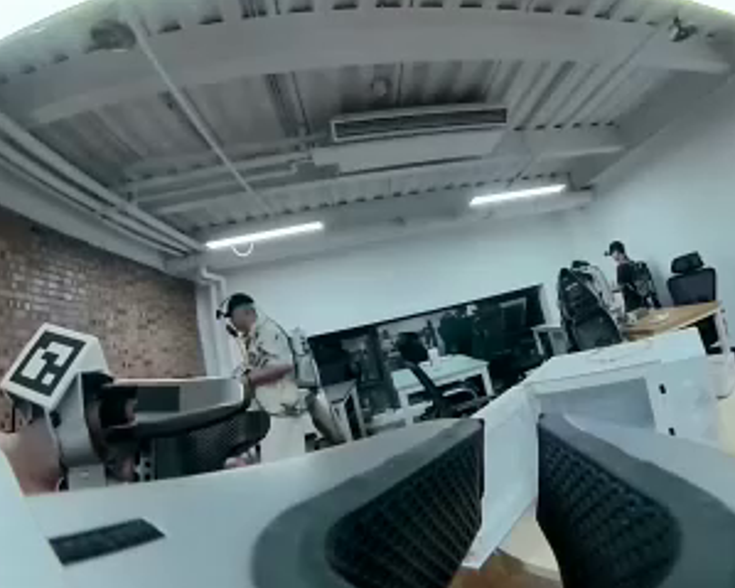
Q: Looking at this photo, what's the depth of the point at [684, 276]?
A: 243.3 centimetres
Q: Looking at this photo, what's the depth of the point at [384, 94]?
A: 265.7 centimetres
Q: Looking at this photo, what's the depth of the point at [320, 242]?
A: 471.3 centimetres
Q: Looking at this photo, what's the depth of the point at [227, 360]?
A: 506.2 centimetres
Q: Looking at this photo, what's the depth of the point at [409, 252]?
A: 480.5 centimetres
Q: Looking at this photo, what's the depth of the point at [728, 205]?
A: 209.9 centimetres
